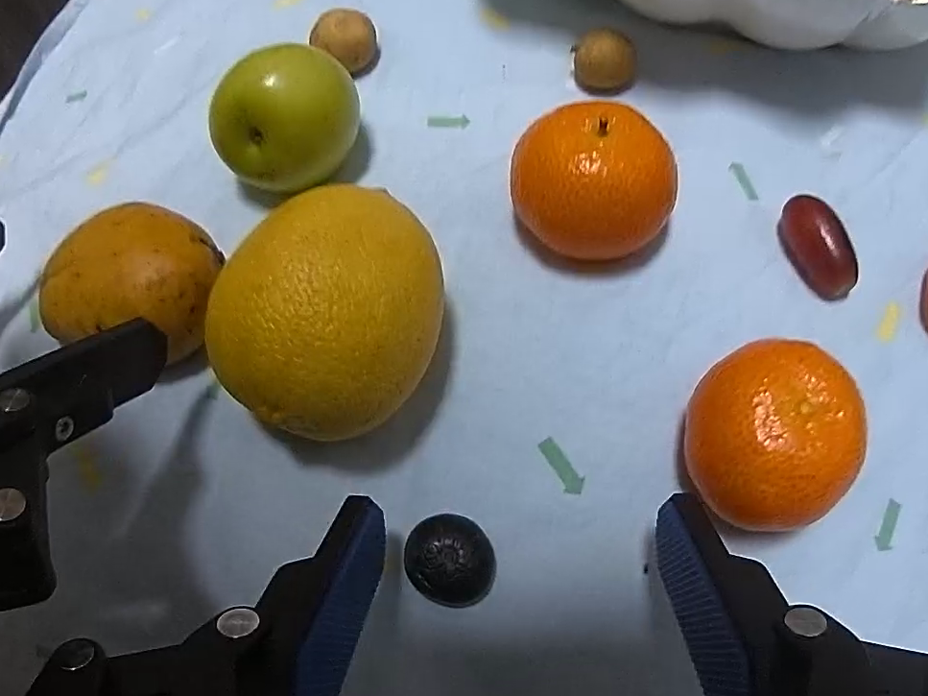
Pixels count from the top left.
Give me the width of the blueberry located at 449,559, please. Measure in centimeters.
2.1 centimeters.

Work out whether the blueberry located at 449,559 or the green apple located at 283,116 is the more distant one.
The green apple.

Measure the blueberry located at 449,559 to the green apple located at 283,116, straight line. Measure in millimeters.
126 millimeters.

